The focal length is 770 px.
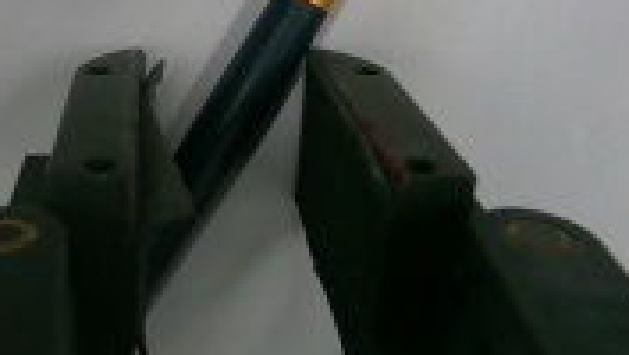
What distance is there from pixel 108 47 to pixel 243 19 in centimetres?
1.9

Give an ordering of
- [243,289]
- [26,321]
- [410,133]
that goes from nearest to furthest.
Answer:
1. [26,321]
2. [410,133]
3. [243,289]

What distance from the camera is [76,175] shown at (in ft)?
0.224

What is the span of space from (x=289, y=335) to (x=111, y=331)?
0.047m

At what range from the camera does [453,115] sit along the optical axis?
0.113m

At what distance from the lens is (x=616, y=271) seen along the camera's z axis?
0.073 metres

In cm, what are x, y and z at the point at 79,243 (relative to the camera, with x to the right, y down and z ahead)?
(-2.1, 0.6, 6.9)

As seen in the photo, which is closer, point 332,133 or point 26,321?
point 26,321

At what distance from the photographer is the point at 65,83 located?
0.101 m

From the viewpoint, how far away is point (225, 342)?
4.57 inches

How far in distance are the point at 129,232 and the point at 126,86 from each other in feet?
0.064

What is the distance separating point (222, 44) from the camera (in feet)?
0.340

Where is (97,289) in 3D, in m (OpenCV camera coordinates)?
(-0.020, 0.011, 0.071)

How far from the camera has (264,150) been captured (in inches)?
4.31

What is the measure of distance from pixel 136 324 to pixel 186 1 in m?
0.046

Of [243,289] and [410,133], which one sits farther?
[243,289]

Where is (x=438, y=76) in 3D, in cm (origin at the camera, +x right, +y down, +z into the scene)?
(1.7, -1.4, 11.1)

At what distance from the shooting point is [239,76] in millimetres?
104

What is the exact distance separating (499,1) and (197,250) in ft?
0.177

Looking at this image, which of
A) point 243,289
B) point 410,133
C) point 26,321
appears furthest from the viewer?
point 243,289

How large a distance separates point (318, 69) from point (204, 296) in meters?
0.039

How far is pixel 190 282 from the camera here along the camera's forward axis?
0.113 meters
